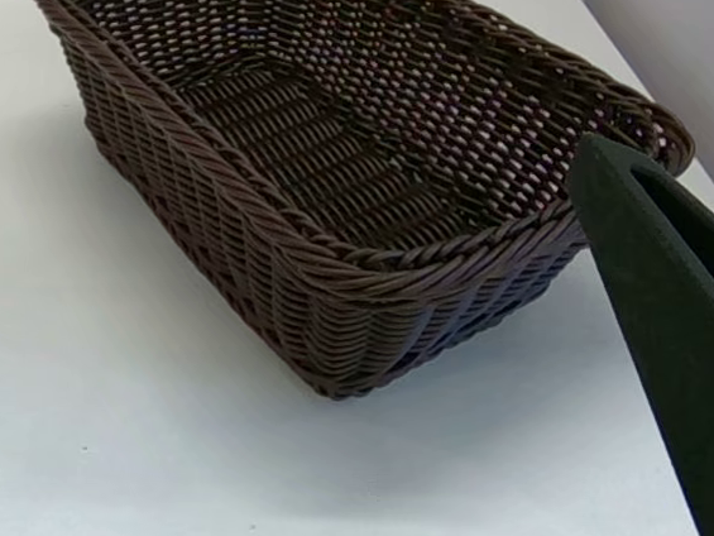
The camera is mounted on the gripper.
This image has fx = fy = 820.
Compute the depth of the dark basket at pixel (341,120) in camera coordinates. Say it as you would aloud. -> Forty-seven centimetres.
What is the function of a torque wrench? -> A torque wrench is used to tighten a fastener, such as a bolt or nut, to a specified torque.
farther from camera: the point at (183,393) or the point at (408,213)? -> The point at (408,213).
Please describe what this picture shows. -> The picture shows an empty dark brown woven basket on a white surface, with a dark gripper finger extending in from the right edge.
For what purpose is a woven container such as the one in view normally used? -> It is normally used for holding, storing or carrying items.
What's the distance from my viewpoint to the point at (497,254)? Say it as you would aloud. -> Thirty centimetres.
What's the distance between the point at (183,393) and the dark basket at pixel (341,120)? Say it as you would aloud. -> Twenty-one centimetres.
